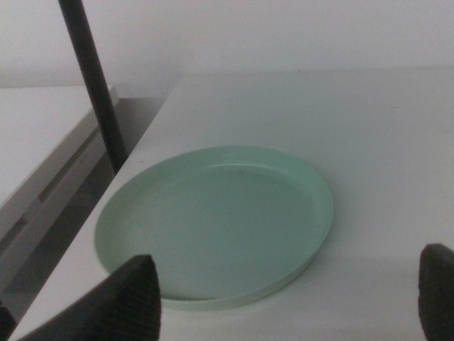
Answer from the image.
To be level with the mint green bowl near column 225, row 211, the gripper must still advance 22.9 cm.
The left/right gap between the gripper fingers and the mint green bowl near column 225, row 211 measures 4.9 cm to the left.
